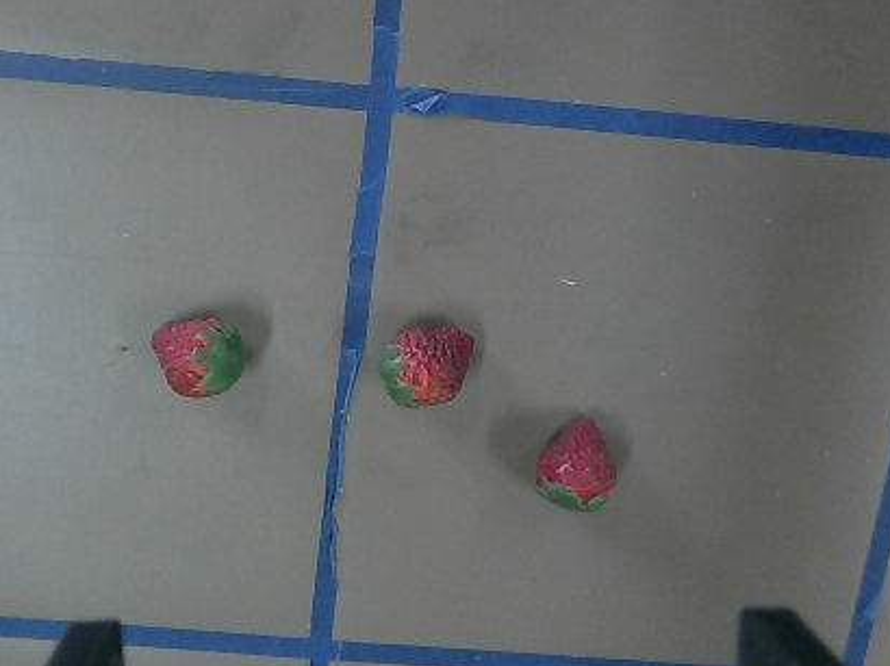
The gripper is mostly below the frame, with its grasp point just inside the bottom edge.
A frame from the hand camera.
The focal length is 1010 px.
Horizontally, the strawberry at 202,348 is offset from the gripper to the left.
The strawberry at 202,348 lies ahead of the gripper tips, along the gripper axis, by twenty-two centimetres.
